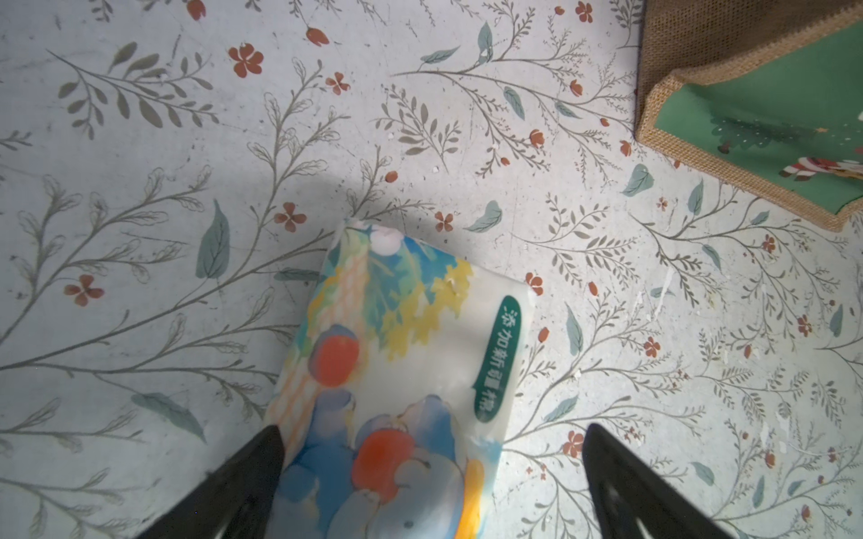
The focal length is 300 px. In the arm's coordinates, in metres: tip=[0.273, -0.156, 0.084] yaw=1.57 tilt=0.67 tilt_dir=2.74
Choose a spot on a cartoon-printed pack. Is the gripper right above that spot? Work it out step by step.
Cartoon-printed pack: pixel (398, 374)
Spot straight below the gripper: (421, 426)
Gap right in the image ≈ -0.009 m
Gap up in the image ≈ 0.017 m
Image right, in the arm's axes = (cos(yaw), sin(yaw)) = (cos(1.57), sin(1.57)) = (0.001, 1.000)
Image up, in the arm's axes = (-sin(yaw), cos(yaw)) = (-1.000, 0.001)
Move = gap right × image right + gap up × image up = -0.009 × (0.001, 1.000) + 0.017 × (-1.000, 0.001) = (-0.017, -0.009) m
Goal = tip + move = (0.273, -0.156) + (-0.017, -0.009) = (0.256, -0.165) m
Distance to move = √((-0.017)² + (-0.009)²) = 0.019 m
Lined up (within 0.02 m)? 0.019 < 0.02, so yes
